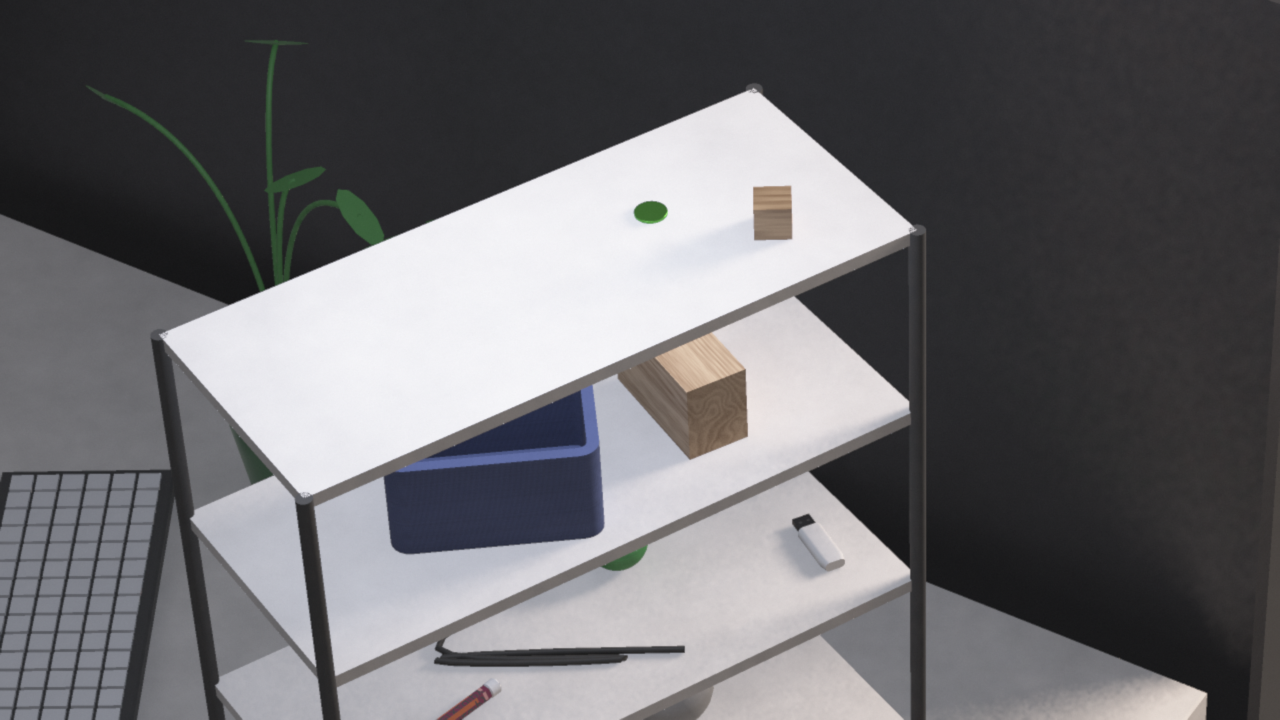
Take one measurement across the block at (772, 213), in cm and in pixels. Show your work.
Real span: about 3.1 cm
Opposite edges: (772, 186), (773, 239)
Span in the image = sqrt((773 - 772)^2 + (239 - 186)^2) = 53 px
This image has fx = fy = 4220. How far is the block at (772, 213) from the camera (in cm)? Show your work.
Depth = focal length * real span / span in the image = 4220 * 3.1 / 53 = 246.8 cm
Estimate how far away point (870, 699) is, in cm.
272.1
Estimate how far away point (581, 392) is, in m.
2.448
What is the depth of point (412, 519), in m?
2.424
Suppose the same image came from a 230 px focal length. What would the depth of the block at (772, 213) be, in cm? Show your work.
Depth = focal length * real span / span in the image = 230 * 3.1 / 53 = 13.5 cm
